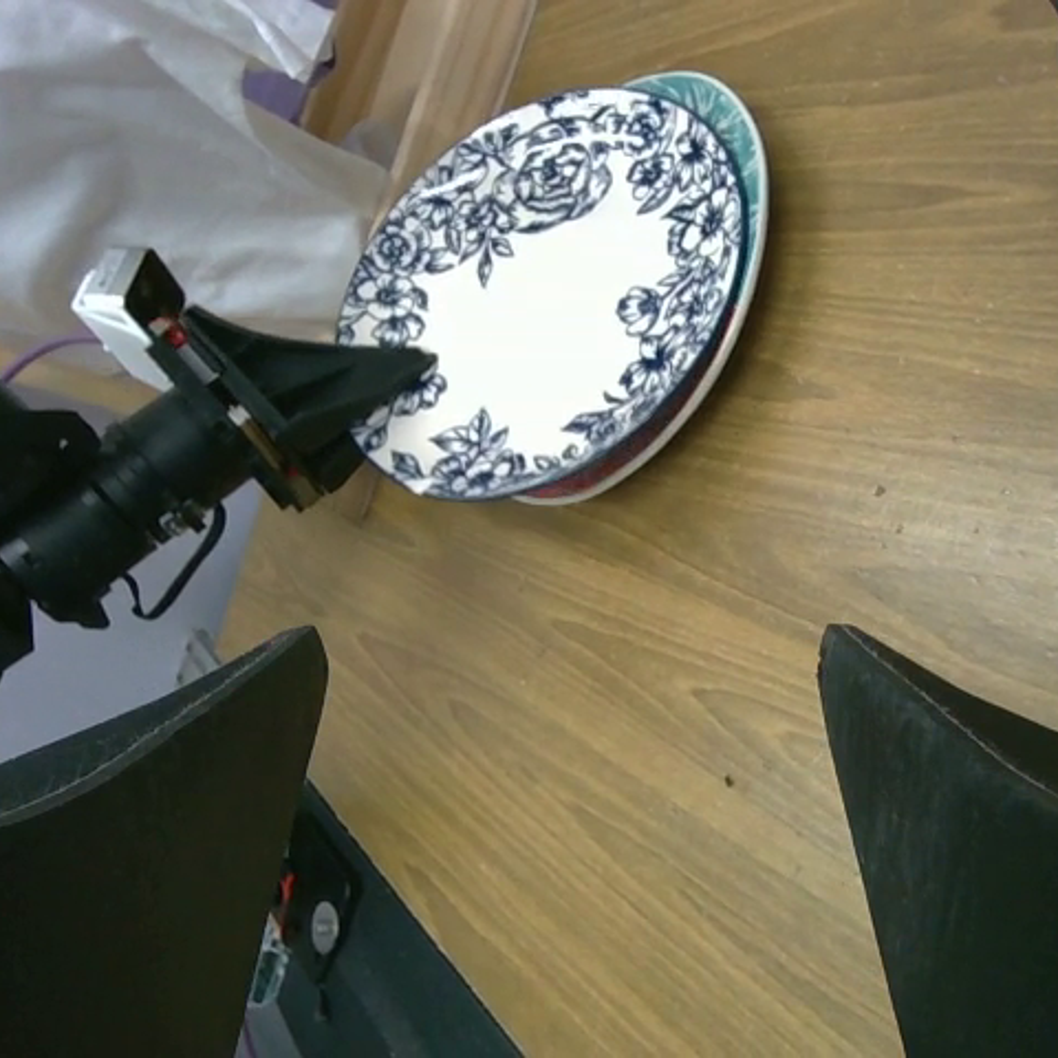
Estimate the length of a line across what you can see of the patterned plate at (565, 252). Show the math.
Real span: about 21.6 cm
Edges: (373, 459), (707, 126)
Apparent span = sqrt((707 - 373)^2 + (459 - 126)^2) = 472 px
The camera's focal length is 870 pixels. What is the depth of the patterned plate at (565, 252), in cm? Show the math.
Distance = focal length * real span / apparent span = 870 * 21.6 / 472 = 39.8 cm
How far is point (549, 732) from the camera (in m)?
0.412
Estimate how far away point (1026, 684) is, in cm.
26.1
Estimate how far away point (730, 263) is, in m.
0.345
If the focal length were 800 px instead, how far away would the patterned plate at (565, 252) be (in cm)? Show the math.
Distance = focal length * real span / apparent span = 800 * 21.6 / 472 = 36.6 cm
